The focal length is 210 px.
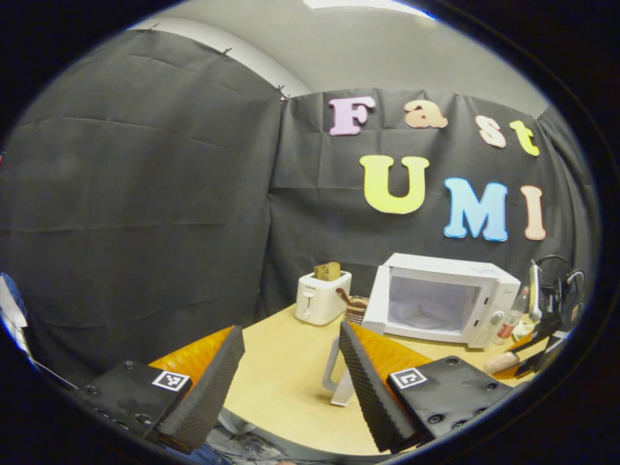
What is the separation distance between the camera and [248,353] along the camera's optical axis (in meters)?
0.442

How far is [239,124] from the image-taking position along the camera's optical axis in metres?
0.879

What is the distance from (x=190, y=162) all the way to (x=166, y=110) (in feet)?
0.981

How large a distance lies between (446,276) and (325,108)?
130.4 centimetres

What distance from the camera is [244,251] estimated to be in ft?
3.211

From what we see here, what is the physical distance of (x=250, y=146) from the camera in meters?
0.967

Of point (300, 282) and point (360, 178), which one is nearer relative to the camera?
point (300, 282)

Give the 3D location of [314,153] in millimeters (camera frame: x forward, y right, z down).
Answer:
(1130, 36, -529)

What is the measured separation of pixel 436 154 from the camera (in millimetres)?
879

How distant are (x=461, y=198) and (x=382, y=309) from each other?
895 millimetres

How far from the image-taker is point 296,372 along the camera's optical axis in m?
0.389

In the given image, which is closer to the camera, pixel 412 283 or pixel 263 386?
pixel 263 386

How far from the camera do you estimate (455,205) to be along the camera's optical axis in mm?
824

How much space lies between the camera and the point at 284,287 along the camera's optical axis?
3.796ft

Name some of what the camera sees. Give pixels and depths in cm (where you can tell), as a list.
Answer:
- white toaster (321, 297): 64.4 cm
- food (499, 363)
- microwave (438, 304): 55.9 cm

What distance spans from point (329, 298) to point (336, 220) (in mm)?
532

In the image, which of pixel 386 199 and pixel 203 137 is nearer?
pixel 203 137

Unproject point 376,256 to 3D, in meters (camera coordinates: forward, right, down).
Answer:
(0.993, 0.336, 0.137)
